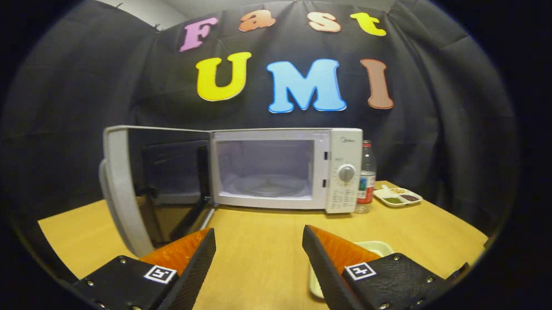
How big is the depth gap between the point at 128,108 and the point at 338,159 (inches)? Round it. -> About 15 inches further away.
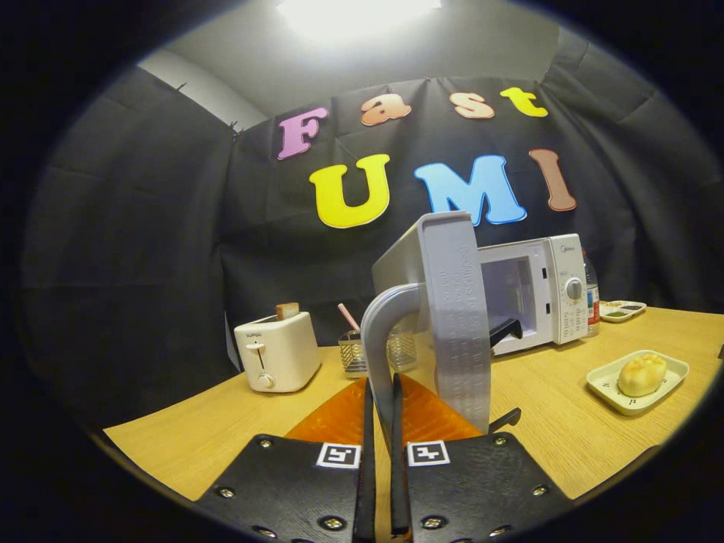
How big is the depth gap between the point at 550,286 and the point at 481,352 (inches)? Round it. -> About 10 inches further away.
